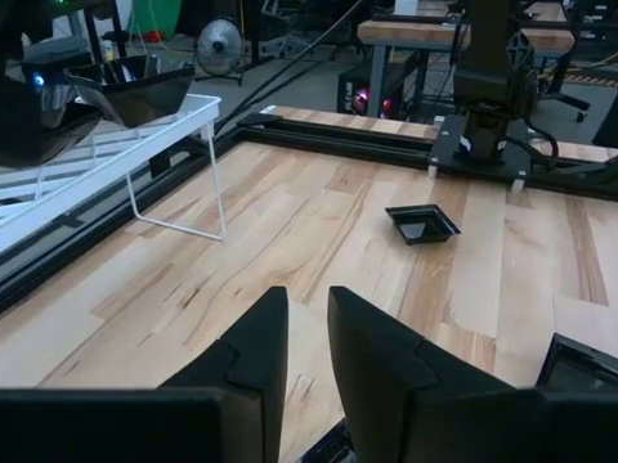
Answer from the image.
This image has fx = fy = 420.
Would the gripper still be short of the square mini plate at pixel (425, 225) after advancing 6 inches in the direction it points? (yes/no)
Yes

Which side would I find the square mini plate at pixel (425, 225) on relative to my fingers, left or right?
Easy: right.

